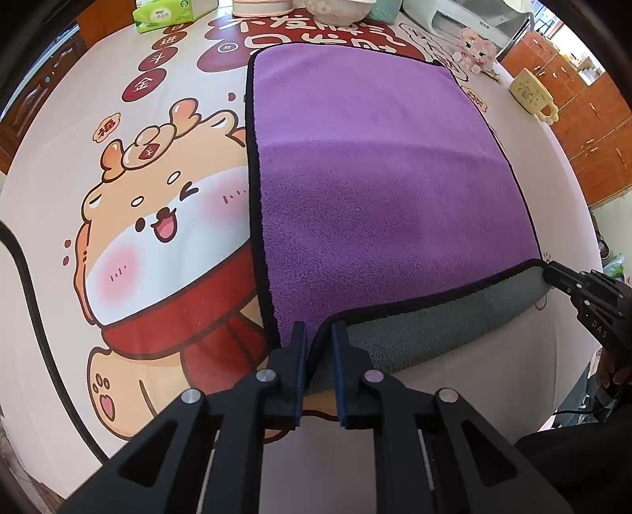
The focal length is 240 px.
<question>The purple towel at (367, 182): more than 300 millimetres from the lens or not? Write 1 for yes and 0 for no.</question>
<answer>0</answer>
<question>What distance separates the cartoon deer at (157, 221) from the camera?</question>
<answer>135 millimetres</answer>
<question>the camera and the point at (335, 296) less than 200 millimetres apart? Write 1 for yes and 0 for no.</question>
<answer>1</answer>
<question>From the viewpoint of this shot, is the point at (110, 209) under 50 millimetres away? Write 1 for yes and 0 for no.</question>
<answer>0</answer>
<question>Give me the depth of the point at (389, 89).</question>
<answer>192 millimetres</answer>
